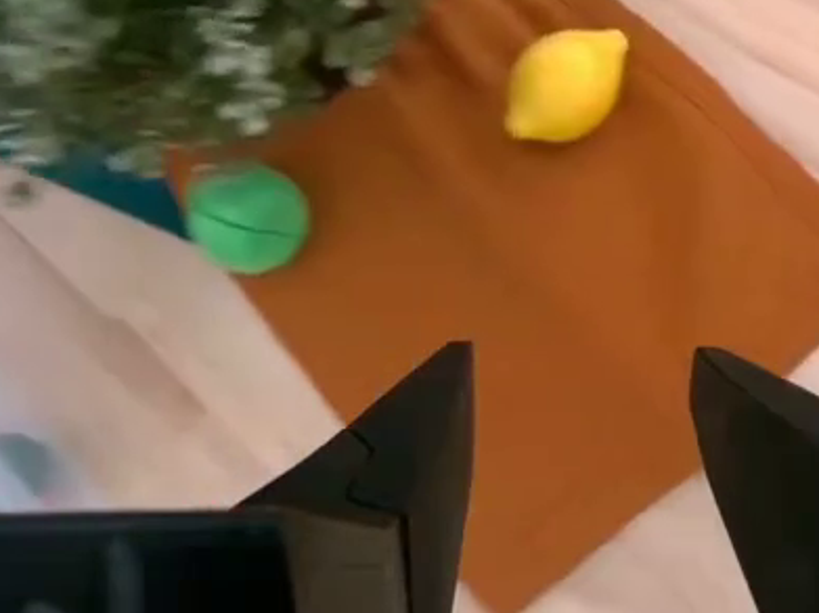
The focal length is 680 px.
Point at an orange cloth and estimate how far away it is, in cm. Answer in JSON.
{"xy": [639, 275], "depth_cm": 28.9}
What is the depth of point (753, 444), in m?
0.086
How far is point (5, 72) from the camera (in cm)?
17.7
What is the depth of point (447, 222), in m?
0.309
